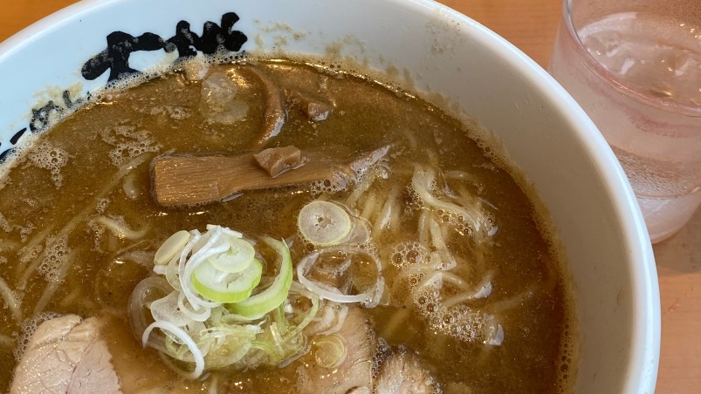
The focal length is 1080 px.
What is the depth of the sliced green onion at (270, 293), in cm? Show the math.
Opposite edges: (285, 243), (248, 319)
Real span ≈ 2.6 cm
Span in pixels = sqrt((285 - 248)^2 + (319 - 243)^2) = 85 px
Distance from the camera = focal length * real span / span in pixels = 1080 * 2.6 / 85 = 33.0 cm
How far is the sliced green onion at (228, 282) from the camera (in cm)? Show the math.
Opposite edges: (190, 279), (261, 277)
Real span ≈ 2.1 cm
Span in pixels = sqrt((261 - 190)^2 + (279 - 277)^2) = 71 px
Distance from the camera = focal length * real span / span in pixels = 1080 * 2.1 / 71 = 31.9 cm
